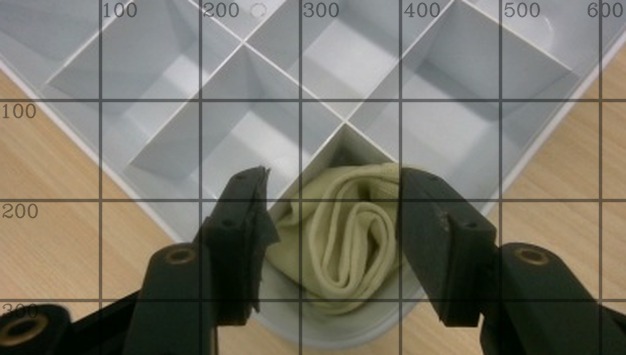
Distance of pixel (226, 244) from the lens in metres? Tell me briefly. Looks like 0.071m.
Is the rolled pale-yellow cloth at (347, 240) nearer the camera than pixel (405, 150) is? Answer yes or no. yes
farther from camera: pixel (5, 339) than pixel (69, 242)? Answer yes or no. no
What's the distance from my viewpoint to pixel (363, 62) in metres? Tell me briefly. Pixel (363, 62) sits about 0.216m away.
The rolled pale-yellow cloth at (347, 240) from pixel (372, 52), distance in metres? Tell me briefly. It comes to 0.127m.
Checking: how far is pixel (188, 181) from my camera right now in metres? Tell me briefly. Pixel (188, 181) sits about 0.204m away.
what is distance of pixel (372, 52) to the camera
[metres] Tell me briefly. The camera is 0.216m from pixel (372, 52).
